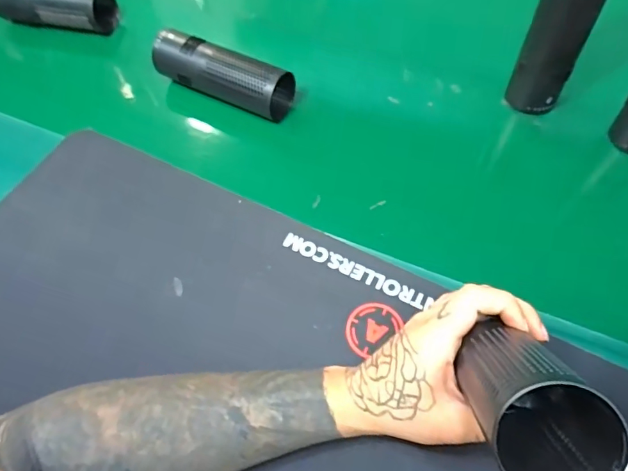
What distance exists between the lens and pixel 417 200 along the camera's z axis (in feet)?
1.865

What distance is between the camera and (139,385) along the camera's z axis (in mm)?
303

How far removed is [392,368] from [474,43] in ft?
1.432

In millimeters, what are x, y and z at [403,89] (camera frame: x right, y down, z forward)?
(107, -174, 536)

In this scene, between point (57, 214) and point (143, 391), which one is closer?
point (143, 391)

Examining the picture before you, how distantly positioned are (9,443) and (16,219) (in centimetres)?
28.8

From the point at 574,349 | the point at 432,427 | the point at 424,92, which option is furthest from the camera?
the point at 424,92

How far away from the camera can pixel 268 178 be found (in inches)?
23.24

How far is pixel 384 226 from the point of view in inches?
22.74

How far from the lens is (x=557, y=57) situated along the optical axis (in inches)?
17.68

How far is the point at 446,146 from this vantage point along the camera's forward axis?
54.5cm

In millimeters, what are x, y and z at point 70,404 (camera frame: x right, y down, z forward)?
(-154, 107, 283)

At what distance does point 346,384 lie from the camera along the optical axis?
30.4 centimetres

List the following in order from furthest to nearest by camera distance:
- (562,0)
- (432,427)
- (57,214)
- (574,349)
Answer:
1. (57,214)
2. (562,0)
3. (574,349)
4. (432,427)

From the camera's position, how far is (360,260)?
16.12 inches

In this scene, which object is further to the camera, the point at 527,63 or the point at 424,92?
the point at 424,92

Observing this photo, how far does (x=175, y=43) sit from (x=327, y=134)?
21.4cm

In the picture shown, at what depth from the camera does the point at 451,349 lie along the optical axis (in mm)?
276

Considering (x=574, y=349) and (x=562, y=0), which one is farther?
(x=562, y=0)

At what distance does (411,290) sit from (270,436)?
0.560ft

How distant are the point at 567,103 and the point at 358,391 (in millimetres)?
439

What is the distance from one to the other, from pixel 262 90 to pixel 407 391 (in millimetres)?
347

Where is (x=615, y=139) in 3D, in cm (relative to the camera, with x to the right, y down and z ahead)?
(31.5, -10.0, 46.8)
